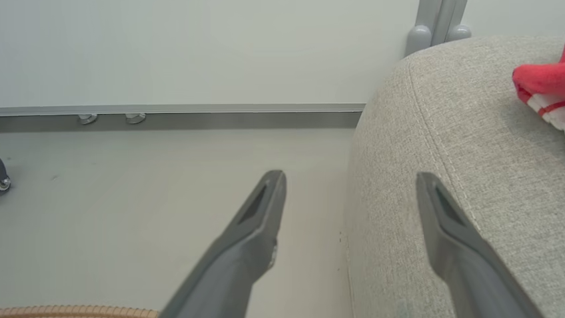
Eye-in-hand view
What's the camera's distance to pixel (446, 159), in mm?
Roughly 185 millimetres.
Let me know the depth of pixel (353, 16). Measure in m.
Somewhere near 0.541 metres.
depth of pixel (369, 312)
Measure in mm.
About 225 millimetres.
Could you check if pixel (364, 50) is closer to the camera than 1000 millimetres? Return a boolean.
true
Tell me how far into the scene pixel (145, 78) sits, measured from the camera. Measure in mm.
661 millimetres or so.
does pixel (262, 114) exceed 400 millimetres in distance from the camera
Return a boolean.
true
